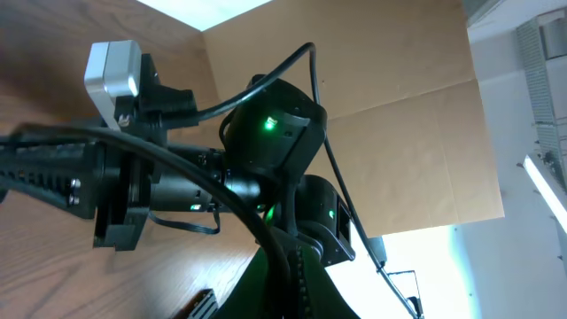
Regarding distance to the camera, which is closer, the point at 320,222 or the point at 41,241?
the point at 320,222

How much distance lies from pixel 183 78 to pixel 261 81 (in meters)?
0.690

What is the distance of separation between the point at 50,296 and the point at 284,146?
1.393 feet

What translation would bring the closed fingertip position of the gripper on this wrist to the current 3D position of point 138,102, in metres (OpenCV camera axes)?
(-0.080, -0.065, 0.062)

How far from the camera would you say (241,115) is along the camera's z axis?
0.218 m

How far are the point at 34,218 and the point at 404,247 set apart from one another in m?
3.859

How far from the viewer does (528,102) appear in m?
3.032

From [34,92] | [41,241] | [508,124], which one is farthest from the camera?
[508,124]

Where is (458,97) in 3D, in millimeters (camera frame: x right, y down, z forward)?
(489, -178, 809)

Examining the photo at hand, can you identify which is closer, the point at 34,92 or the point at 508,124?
the point at 34,92

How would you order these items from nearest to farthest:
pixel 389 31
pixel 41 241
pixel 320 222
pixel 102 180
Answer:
pixel 102 180, pixel 320 222, pixel 41 241, pixel 389 31

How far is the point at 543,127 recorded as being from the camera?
293.4 centimetres

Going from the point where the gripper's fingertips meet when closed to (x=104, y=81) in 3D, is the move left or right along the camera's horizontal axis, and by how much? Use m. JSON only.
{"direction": "left", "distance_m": 0.093}

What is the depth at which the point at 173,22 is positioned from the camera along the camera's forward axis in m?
0.834

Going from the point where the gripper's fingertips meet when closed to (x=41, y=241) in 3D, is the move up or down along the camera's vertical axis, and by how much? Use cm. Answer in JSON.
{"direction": "down", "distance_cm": 8.3}

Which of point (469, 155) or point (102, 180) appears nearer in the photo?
point (102, 180)

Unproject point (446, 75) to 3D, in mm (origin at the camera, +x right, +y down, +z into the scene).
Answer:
(455, -237, 807)

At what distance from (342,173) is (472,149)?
1.248 ft

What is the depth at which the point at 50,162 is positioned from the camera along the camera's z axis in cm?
17.8

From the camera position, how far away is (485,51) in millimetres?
3081

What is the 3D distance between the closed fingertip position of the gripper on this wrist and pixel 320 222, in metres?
0.166

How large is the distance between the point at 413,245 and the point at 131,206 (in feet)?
12.974

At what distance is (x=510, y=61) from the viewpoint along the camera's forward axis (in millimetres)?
3028

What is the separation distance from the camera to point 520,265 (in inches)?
127.25

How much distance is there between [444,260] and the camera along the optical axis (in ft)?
11.453

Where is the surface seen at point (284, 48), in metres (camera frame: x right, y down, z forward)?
(-0.003, -0.355, 0.915)

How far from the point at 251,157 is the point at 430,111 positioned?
30.12 inches
